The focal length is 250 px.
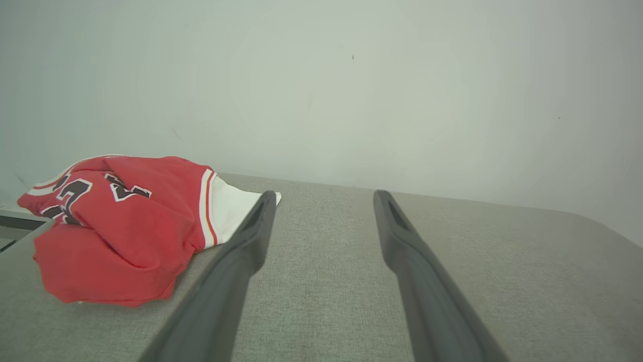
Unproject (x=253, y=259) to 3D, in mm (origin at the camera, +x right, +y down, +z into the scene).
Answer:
(-24, 23, 85)

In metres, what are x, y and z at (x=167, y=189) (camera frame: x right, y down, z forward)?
(-0.176, -0.002, 0.274)

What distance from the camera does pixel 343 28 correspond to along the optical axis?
526 mm

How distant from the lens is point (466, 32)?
1.762ft

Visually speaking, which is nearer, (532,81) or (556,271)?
(556,271)

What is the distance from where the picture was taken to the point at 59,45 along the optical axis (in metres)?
0.51

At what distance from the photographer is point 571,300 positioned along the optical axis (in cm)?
28.9

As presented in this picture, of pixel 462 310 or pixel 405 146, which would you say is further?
pixel 405 146

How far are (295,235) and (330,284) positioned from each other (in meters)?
0.09

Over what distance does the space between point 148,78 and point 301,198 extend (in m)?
0.48

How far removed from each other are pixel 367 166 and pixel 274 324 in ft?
1.66

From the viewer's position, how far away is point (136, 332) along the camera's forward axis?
196 millimetres

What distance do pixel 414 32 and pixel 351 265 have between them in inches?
20.91

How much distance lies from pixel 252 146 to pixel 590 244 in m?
0.73

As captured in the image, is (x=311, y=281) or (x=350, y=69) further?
(x=350, y=69)

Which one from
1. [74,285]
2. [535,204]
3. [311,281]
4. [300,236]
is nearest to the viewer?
[74,285]

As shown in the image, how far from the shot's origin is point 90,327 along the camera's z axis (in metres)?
0.19

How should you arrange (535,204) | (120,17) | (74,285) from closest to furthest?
(74,285) < (120,17) < (535,204)

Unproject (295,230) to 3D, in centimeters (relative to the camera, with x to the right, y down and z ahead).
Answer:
(-3.8, 5.2, 33.2)

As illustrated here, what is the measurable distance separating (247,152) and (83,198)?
1.420 feet

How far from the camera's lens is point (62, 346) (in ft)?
0.58

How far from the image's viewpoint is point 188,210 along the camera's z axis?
0.28 m

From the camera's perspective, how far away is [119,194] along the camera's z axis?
22.1 centimetres
